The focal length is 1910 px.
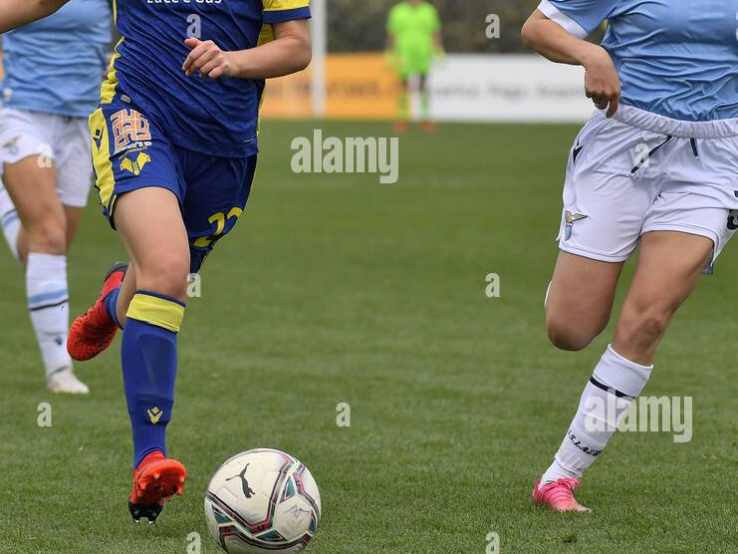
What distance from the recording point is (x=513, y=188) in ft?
59.5

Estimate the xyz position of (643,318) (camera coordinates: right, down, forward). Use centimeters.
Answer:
(83, 12, 581)

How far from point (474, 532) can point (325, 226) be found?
939cm

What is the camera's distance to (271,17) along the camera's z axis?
5.67 m

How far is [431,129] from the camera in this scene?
27.9 m

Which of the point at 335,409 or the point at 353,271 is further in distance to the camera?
the point at 353,271

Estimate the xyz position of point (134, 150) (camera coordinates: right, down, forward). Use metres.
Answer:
(-0.69, -0.37, 5.64)

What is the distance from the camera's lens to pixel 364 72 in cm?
3174

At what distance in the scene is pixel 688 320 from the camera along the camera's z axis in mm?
10156

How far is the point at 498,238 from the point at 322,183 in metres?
5.36

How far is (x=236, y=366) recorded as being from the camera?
29.0 ft

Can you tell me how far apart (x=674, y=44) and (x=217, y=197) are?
4.83ft

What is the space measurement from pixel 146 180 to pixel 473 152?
1746 cm

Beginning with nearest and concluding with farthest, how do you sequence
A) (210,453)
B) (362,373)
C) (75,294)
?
(210,453) < (362,373) < (75,294)

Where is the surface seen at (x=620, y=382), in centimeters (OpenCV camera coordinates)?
(78, 32, 593)

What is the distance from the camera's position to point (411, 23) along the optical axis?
2846 cm

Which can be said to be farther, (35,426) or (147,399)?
(35,426)

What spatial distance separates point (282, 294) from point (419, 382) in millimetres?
2923

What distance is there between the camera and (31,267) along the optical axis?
27.2 feet

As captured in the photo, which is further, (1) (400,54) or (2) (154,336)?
(1) (400,54)

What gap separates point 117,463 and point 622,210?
2.04 metres

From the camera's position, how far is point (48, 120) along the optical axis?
842 cm

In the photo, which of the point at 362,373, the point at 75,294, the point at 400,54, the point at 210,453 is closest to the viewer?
the point at 210,453
